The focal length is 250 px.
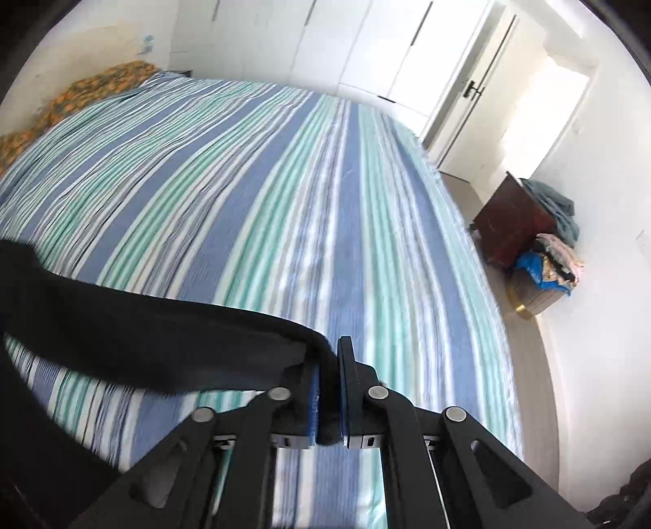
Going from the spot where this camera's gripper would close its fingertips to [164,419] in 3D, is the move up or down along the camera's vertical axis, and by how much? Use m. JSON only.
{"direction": "down", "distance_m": 0.115}

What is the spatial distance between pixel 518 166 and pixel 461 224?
8.242 feet

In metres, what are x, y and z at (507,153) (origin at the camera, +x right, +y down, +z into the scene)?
(2.051, -1.451, 2.073)

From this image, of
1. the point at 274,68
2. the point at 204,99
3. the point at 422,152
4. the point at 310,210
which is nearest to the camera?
the point at 310,210

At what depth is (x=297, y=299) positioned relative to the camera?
333mm

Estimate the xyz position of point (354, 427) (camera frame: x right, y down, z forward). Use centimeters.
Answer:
(0.8, 4.5, 6.7)

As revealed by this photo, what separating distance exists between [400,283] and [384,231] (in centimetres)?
12.2

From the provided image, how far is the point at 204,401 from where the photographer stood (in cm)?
22.2

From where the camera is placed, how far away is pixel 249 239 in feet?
1.217

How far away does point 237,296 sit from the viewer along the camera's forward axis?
31.0 cm

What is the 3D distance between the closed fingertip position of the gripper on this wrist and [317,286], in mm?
227

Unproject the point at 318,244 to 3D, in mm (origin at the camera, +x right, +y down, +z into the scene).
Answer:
(-17, -56, 404)

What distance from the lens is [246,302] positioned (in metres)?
0.310

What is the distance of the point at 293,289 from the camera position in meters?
0.341

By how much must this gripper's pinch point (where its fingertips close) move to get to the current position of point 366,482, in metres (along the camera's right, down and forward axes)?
(0.041, 0.192, 0.082)

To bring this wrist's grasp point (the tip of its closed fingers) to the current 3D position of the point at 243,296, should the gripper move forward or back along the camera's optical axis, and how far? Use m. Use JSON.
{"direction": "forward", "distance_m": 0.184}

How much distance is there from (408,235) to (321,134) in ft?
1.534

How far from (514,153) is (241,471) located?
3.267m

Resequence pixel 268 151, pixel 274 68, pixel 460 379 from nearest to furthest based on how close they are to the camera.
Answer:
pixel 460 379, pixel 268 151, pixel 274 68

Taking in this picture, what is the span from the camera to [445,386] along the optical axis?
30.9 cm

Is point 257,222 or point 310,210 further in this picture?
point 310,210

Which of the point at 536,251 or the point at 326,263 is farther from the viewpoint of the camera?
the point at 536,251

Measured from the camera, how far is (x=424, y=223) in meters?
0.542

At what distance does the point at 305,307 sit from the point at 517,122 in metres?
2.987

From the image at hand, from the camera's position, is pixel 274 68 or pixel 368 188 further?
pixel 274 68

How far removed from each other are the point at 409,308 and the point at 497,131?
8.923ft

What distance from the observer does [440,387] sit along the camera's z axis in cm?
30.7
